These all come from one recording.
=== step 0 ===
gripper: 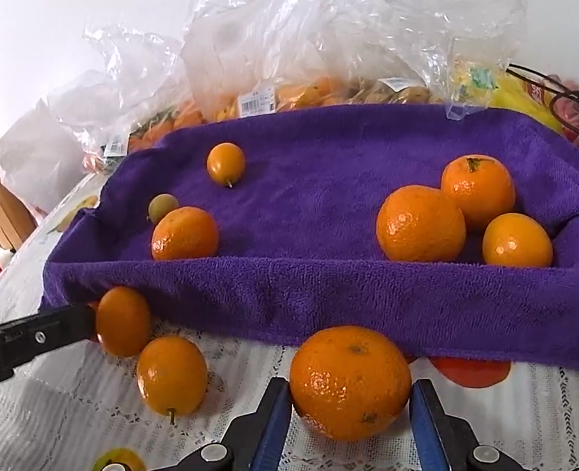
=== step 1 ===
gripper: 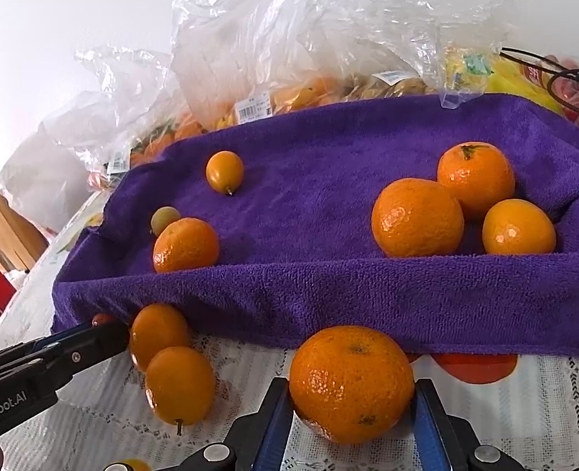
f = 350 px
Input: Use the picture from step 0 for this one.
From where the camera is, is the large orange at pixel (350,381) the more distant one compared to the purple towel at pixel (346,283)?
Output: No
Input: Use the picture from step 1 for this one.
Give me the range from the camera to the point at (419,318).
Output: 12.0 centimeters
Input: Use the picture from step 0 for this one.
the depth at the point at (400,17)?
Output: 23.5 centimeters
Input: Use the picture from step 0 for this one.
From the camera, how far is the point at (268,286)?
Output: 14.1 centimeters
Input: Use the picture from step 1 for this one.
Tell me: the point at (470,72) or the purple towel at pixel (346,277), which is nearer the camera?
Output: The purple towel at pixel (346,277)
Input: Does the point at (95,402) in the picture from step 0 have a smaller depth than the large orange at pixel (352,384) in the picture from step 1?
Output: No
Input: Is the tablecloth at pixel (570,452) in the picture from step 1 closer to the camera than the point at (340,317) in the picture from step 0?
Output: Yes
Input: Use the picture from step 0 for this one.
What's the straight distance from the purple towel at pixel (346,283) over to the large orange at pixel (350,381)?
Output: 4.3 centimeters
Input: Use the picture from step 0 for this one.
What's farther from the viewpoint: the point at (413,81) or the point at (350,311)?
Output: The point at (413,81)
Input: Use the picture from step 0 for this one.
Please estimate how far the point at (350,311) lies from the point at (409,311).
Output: 2.4 centimeters
